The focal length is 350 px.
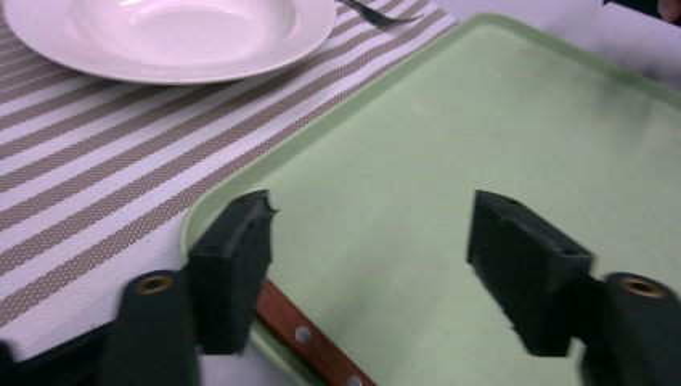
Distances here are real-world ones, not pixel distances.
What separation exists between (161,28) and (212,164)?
143 mm

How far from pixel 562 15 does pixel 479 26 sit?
0.131m

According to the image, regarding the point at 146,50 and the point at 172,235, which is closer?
the point at 172,235

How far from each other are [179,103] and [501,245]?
0.711 feet

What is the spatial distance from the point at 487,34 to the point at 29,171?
378 millimetres

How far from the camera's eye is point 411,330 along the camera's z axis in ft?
0.521

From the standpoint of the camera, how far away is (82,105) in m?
0.216

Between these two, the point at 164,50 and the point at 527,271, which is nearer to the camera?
the point at 527,271

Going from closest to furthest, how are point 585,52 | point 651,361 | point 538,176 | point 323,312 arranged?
point 651,361
point 323,312
point 538,176
point 585,52

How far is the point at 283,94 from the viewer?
24.9cm

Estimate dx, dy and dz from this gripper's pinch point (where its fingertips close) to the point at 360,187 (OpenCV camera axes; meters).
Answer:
(0.002, -0.011, 0.092)

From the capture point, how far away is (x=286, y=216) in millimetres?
186

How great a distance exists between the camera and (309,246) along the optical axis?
17.8 centimetres

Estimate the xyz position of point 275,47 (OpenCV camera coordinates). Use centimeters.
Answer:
(-4.6, -10.4, 24.7)

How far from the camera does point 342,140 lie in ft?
0.740

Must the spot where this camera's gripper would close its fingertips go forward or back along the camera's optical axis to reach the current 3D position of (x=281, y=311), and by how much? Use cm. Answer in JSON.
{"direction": "forward", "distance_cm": 3.8}

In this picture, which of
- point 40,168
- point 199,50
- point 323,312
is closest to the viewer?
point 323,312

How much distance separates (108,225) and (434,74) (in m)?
0.251

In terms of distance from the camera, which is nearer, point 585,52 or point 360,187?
point 360,187

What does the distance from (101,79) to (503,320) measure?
0.283 metres

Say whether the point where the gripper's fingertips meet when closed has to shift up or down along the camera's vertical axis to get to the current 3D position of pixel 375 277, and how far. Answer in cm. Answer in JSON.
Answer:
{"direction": "down", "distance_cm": 3.4}

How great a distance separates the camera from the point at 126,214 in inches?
6.95

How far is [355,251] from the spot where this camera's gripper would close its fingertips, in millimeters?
70

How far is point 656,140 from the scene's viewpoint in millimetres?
276

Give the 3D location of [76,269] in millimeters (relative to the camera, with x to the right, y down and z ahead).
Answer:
(-120, 35, 157)

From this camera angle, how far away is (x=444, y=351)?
15.5 cm

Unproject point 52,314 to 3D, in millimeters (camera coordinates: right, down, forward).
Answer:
(-121, 51, 145)
